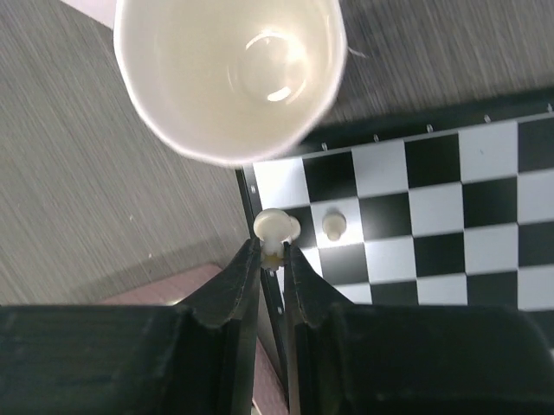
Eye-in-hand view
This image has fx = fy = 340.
nearest to cam (point <180, 284>|point <32, 269>) - Point <180, 284>
point <103, 170> z distance from camera - 26.1 cm
point <296, 187> depth - 22.4 cm
point <536, 292> distance from lens - 22.0 cm
depth reading for point <397, 258> - 22.8 cm
point <275, 160> distance from lens - 22.1 cm
true distance point <397, 258> to point <103, 170> - 22.8 cm
